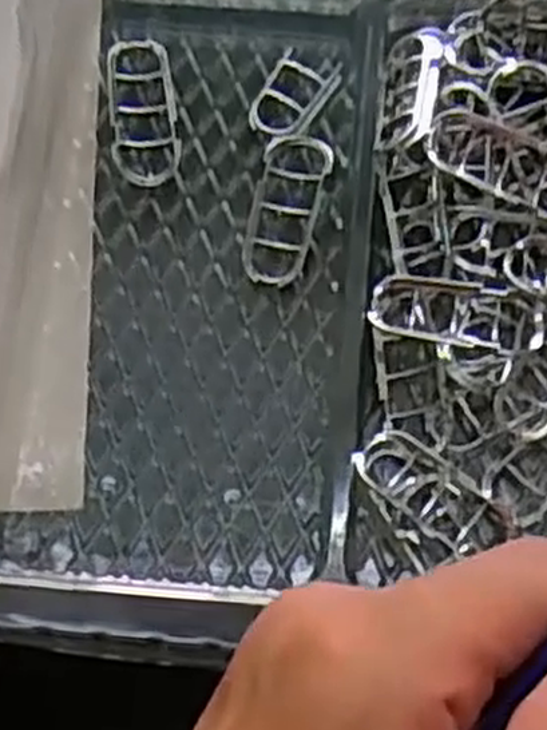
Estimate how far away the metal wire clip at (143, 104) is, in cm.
35.9
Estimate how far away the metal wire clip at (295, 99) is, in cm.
36.1
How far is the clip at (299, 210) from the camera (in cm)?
34.8
